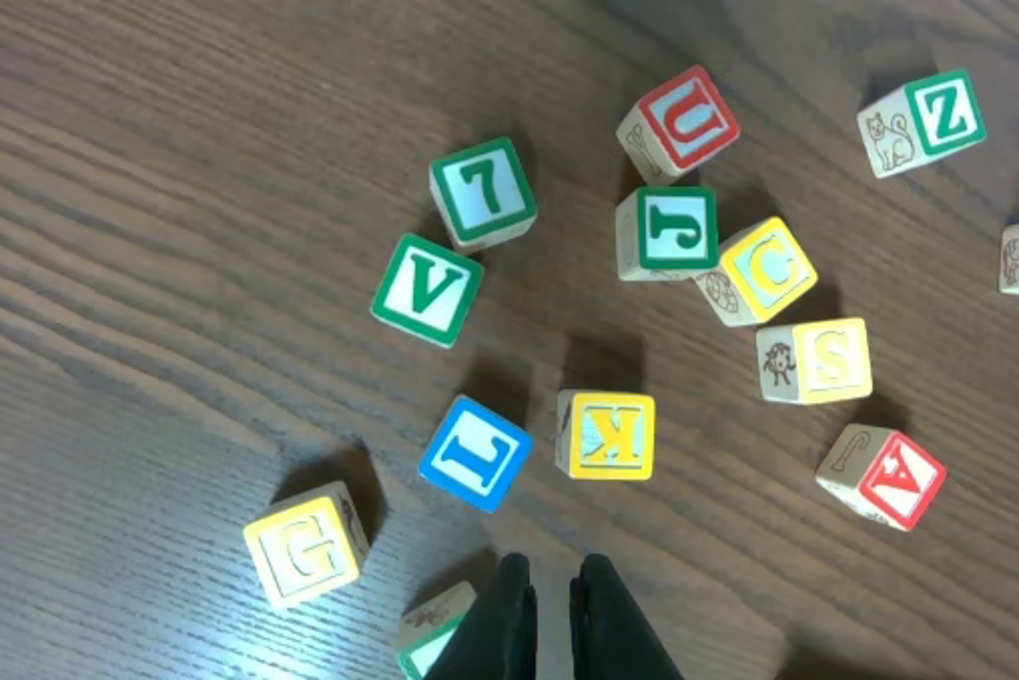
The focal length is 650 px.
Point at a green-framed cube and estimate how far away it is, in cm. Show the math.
Location: (484, 197)
Opposite edges: (466, 149), (500, 241)
Span in pixels = sqrt((500 - 466)^2 + (241 - 149)^2) = 98 px
Real span ≈ 3.3 cm
Distance from the camera = focal length * real span / span in pixels = 650 * 3.3 / 98 = 21.9 cm
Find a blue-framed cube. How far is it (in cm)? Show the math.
Location: (478, 450)
Opposite edges: (436, 431), (515, 479)
Span in pixels = sqrt((515 - 436)^2 + (479 - 431)^2) = 92 px
Real span ≈ 3.1 cm
Distance from the camera = focal length * real span / span in pixels = 650 * 3.1 / 92 = 21.9 cm
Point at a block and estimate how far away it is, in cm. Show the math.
Location: (678, 127)
Opposite edges: (632, 157), (720, 98)
Span in pixels = sqrt((720 - 632)^2 + (157 - 98)^2) = 106 px
Real span ≈ 3.8 cm
Distance from the camera = focal length * real span / span in pixels = 650 * 3.8 / 106 = 23.3 cm
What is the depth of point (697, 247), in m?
0.235
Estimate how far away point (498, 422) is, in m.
0.223
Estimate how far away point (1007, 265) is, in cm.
28.5
